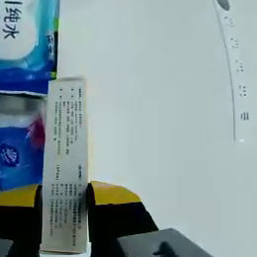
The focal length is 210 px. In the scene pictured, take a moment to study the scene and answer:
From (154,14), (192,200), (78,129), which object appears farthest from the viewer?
(192,200)

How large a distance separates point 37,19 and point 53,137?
11.9 cm

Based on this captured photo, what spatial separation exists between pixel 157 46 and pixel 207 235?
300 mm

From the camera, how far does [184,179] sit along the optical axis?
0.27 meters

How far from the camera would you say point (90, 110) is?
216mm

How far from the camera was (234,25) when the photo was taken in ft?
1.08

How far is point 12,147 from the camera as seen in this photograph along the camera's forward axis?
140 millimetres

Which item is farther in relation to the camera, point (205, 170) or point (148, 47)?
point (205, 170)

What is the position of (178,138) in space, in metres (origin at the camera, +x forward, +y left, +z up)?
(0.263, -0.065, -0.014)

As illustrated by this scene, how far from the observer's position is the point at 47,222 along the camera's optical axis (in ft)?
0.34

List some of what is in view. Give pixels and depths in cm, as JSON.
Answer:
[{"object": "white printed pack", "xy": [66, 156], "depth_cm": 11.9}, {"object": "blue wipes pack", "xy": [3, 22], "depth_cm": 14.3}]

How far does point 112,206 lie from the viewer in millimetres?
93

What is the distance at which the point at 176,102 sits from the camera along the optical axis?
0.26 metres

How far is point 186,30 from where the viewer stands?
0.27 meters

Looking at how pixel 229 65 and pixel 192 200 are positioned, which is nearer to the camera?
pixel 192 200

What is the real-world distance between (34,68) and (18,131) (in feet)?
0.18

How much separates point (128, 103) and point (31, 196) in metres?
0.16

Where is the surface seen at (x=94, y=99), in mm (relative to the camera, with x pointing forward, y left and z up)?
(218, 36, 31)
